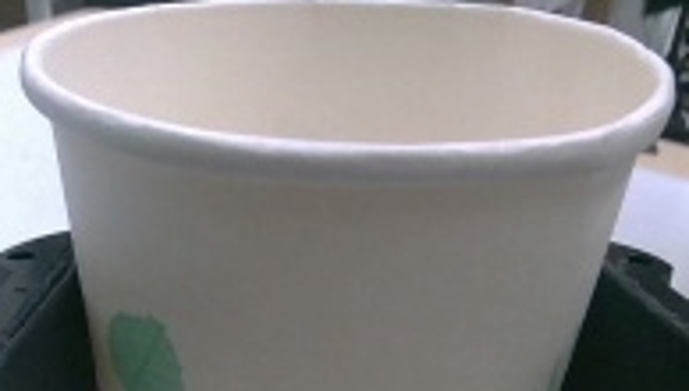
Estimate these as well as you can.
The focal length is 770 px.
<question>What's the spatial distance between the surface at (23, 371) and the surface at (282, 218)? Answer in inches. Leave out the unit.</question>
<answer>1.2</answer>
<question>What's the spatial distance between the surface at (587, 382) and the surface at (236, 183)? Answer in inches. Leave out the unit.</question>
<answer>2.1</answer>
<question>What's the spatial distance between the surface at (271, 264) and the surface at (633, 215)? Answer in inches. Leave out the unit.</question>
<answer>14.3</answer>
<question>From this vantage point, how far off is the surface at (23, 371)? Answer in inches. Leave out the unit.</question>
<answer>2.8</answer>
